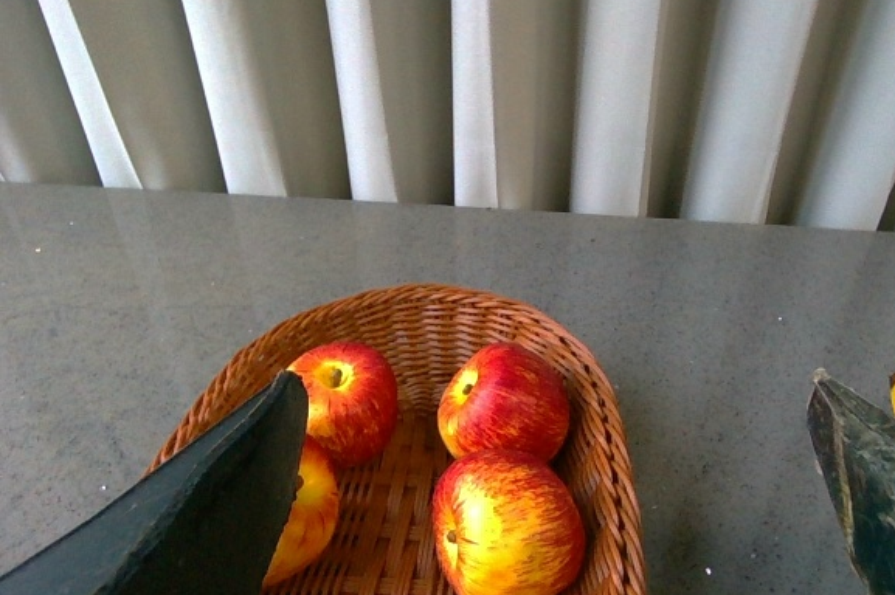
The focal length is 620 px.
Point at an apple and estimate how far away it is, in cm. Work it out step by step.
Position in the image: (504, 515)
Endpoints: (436, 549), (576, 509)
Apparent size = sqrt((576 - 436)^2 + (549 - 509)^2) = 146 px
Actual size ≈ 6.7 cm
Depth = focal length * actual size / apparent size = 620 * 6.7 / 146 = 28.5 cm
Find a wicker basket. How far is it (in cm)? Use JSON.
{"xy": [377, 577], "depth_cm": 31.2}
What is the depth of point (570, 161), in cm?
70.6
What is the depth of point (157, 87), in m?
0.666
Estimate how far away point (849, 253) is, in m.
0.631
